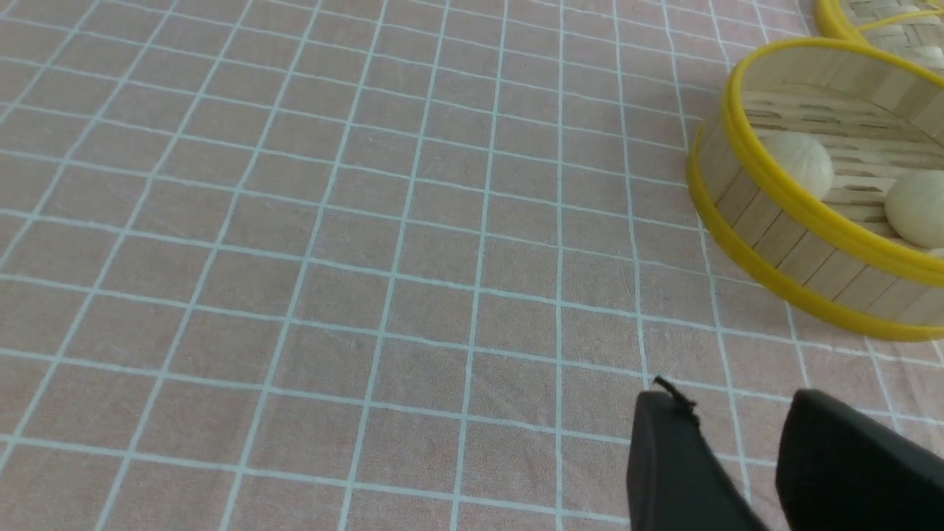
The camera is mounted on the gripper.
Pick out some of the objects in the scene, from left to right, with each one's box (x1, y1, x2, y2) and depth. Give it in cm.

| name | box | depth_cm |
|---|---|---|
| yellow rimmed round basket | [687, 38, 944, 341] | 51.5 |
| white egg | [762, 132, 834, 200] | 40.2 |

